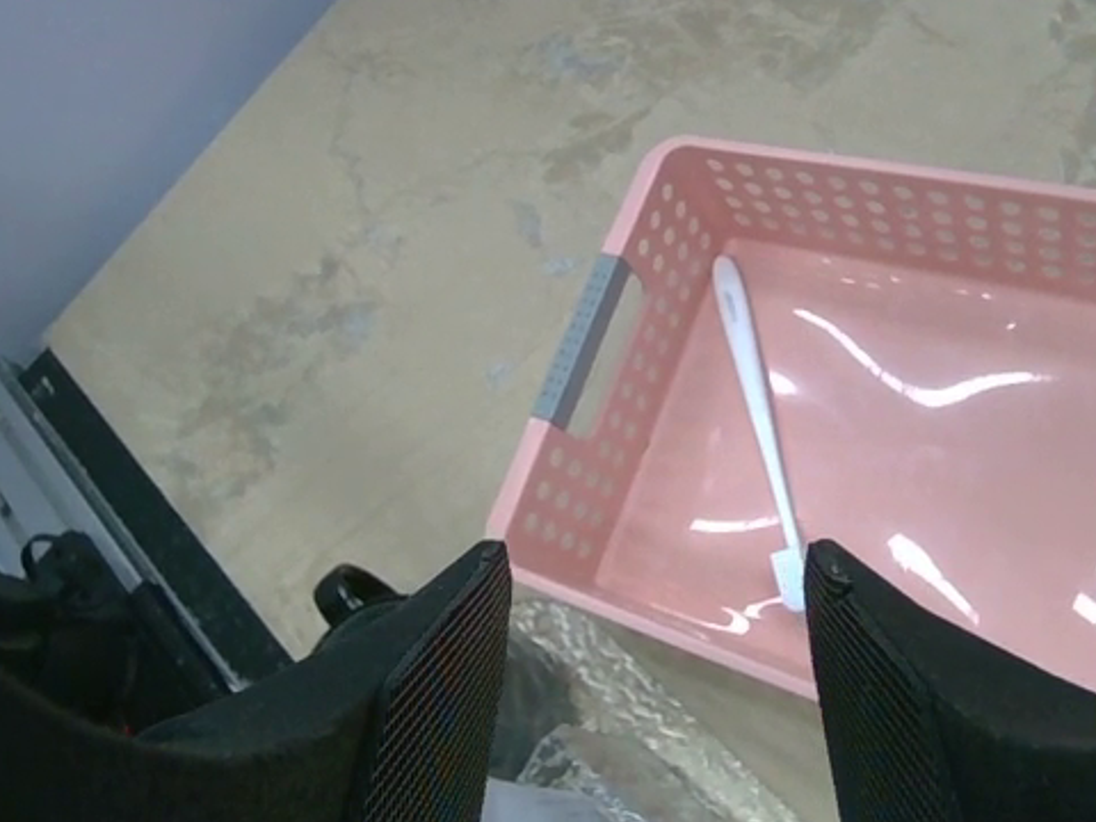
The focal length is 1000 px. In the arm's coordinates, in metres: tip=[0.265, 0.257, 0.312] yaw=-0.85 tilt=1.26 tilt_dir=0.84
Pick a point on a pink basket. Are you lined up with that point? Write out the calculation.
Pink basket: at (1081, 368)
Going straight down, the gripper lands at: (929, 738)
Offset right in the image ≈ 0.086 m
Offset up in the image ≈ 0.144 m
Image right, in the arm's axes = (cos(yaw), sin(yaw)) = (cos(-0.85), sin(-0.85)) = (0.660, -0.751)
Image up, in the arm's axes = (-sin(yaw), cos(yaw)) = (0.751, 0.660)
Move = offset right × image right + offset up × image up = 0.086 × (0.660, -0.751) + 0.144 × (0.751, 0.660) = (0.165, 0.030) m
Target = tip + move = (0.265, 0.257) + (0.165, 0.030) = (0.430, 0.287) m
Length of the move = √(0.165² + 0.030²) = 0.168 m
Lined up (within 0.02 m)? 0.168 ≥ 0.02, so no
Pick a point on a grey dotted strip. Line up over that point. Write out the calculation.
Grey dotted strip: at (603, 284)
Going straight down, the gripper lands at: (929, 738)
Offset right in the image ≈ -0.105 m
Offset up in the image ≈ 0.182 m
Image right, in the arm's axes = (cos(yaw), sin(yaw)) = (cos(-0.85), sin(-0.85)) = (0.660, -0.751)
Image up, in the arm's axes = (-sin(yaw), cos(yaw)) = (0.751, 0.660)
Move = offset right × image right + offset up × image up = -0.105 × (0.660, -0.751) + 0.182 × (0.751, 0.660) = (0.067, 0.199) m
Target = tip + move = (0.265, 0.257) + (0.067, 0.199) = (0.332, 0.456) m
Length of the move = √(0.067² + 0.199²) = 0.210 m
Lined up already (within 0.02 m)? 0.210 ≥ 0.02, so no
